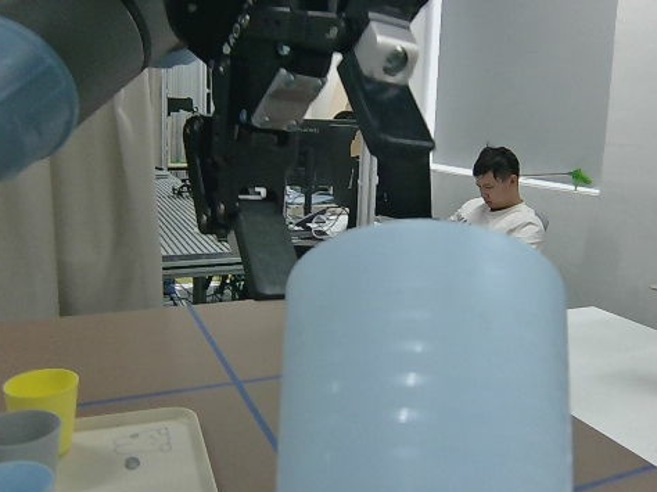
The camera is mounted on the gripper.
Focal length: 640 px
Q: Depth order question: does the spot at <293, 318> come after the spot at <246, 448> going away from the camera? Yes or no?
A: no
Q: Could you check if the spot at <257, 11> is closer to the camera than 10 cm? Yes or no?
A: no
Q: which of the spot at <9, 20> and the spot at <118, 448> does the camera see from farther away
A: the spot at <118, 448>
